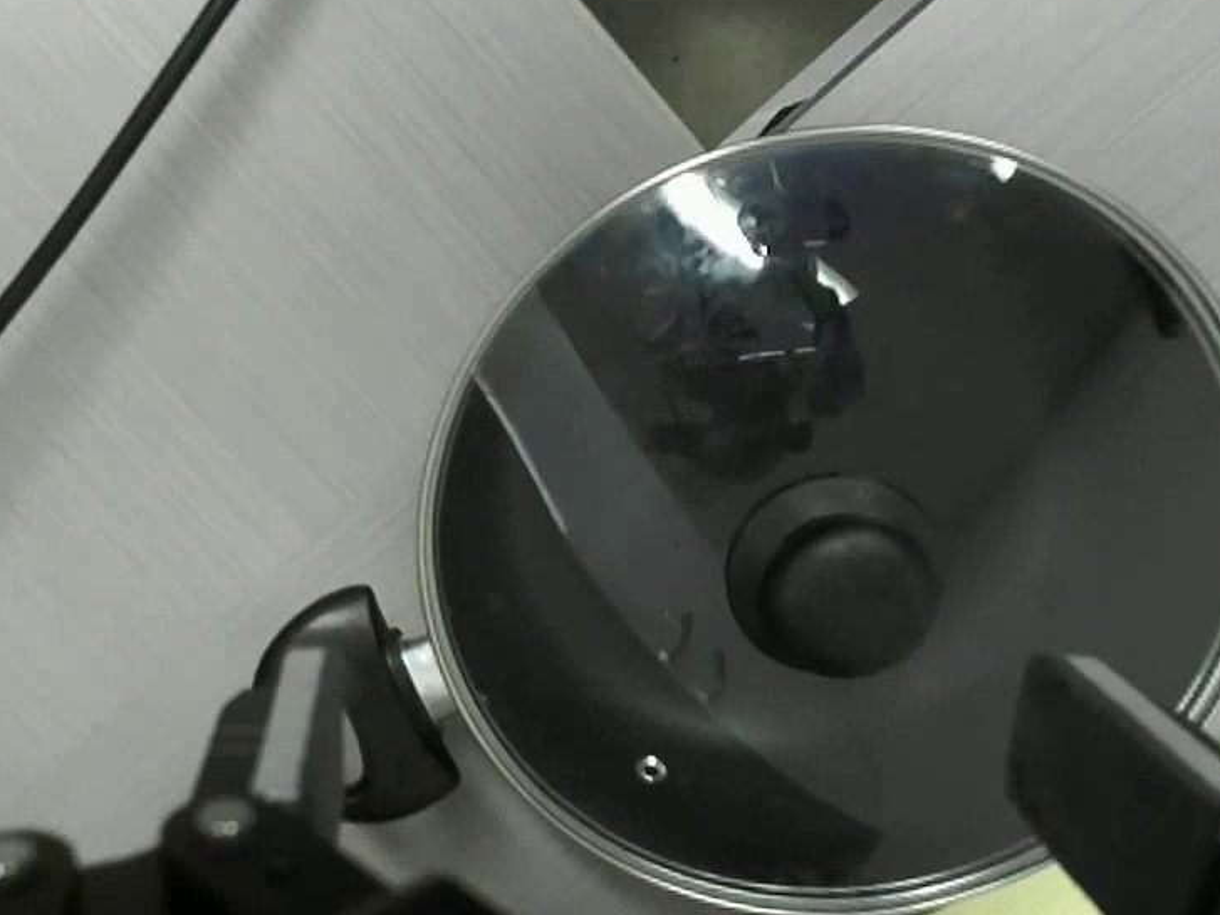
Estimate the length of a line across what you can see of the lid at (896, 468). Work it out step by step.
Real size ≈ 25.0 cm
Endpoints: (530, 793), (1155, 239)
Apparent size = sqrt((1155 - 530)^2 + (793 - 239)^2) = 835 px
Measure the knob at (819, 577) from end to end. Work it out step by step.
Real size ≈ 5.9 cm
Endpoints: (727, 577), (937, 577)
Apparent size = 937 - 727 = 210 px
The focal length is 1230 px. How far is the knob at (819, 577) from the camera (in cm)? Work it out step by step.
Distance = focal length * real size / apparent size = 1230 * 5.9 / 210 = 34.6 cm
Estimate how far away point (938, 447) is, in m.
0.403
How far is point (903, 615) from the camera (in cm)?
34.1
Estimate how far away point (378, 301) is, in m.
0.497
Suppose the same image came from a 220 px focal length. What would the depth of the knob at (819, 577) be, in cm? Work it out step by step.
Distance = focal length * real size / apparent size = 220 * 5.9 / 210 = 6.2 cm
